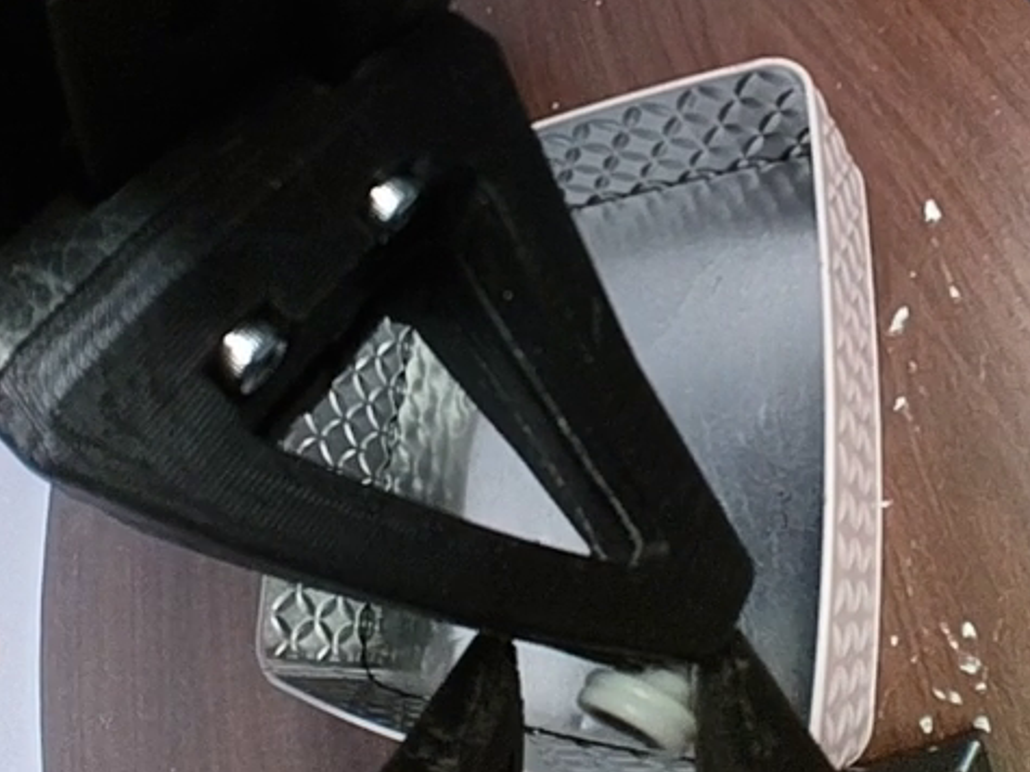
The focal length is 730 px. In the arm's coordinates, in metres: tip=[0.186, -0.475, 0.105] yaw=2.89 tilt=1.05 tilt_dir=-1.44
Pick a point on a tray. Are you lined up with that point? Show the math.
Tray: at (714, 191)
Spot straight below the gripper: (803, 655)
Gap right in the picture ≈ -0.013 m
Gap up in the picture ≈ 0.136 m
Picture right, in the arm's axes = (cos(yaw), sin(yaw)) = (cos(2.89), sin(2.89)) = (-0.969, 0.249)
Picture up, in the arm's axes = (-sin(yaw), cos(yaw)) = (-0.249, -0.969)
Move = gap right · picture right + gap up · picture up = -0.013 · (-0.969, 0.249) + 0.136 · (-0.249, -0.969) = (-0.021, -0.135) m
Target = tip + move = (0.186, -0.475) + (-0.021, -0.135) = (0.165, -0.610) m
Distance to move = √((-0.021)² + (-0.135)²) = 0.137 m
Lined up (within 0.02 m)? 0.137 ≥ 0.02, so no
